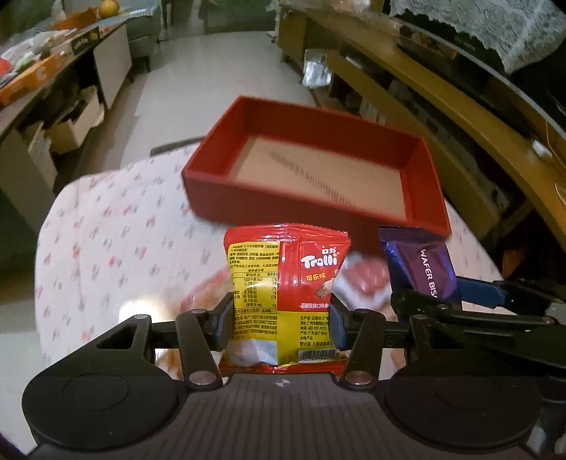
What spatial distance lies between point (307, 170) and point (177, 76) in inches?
50.80

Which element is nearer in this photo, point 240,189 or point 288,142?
point 240,189

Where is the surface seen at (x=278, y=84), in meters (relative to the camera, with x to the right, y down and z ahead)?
(-0.020, -0.768, 1.152)

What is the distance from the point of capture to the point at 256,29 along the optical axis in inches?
76.36

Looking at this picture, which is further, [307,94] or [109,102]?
[307,94]

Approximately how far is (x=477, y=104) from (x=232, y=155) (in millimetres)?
518

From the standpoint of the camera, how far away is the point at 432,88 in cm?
38.2

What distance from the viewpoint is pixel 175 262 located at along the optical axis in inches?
10.68

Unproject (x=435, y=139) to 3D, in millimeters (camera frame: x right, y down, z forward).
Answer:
(282, -185, 406)

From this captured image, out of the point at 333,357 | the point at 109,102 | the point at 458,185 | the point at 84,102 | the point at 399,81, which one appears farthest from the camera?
the point at 109,102

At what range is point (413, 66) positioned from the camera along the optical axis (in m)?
0.46

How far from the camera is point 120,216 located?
294 millimetres

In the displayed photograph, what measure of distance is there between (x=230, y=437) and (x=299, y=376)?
0.03m

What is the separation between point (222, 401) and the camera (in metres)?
0.05

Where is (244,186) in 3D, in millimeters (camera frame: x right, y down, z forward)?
(-36, -50, 243)

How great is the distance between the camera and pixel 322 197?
34.0 centimetres

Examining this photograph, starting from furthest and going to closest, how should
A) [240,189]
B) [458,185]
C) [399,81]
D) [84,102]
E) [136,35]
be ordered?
[136,35], [84,102], [399,81], [458,185], [240,189]

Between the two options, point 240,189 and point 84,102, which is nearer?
point 240,189

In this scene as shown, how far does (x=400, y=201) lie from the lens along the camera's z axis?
1.166 feet

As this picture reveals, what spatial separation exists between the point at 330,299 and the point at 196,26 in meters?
2.92

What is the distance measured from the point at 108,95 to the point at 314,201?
3.364 ft

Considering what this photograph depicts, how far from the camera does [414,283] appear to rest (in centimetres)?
15.7

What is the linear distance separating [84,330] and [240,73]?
141.4 cm
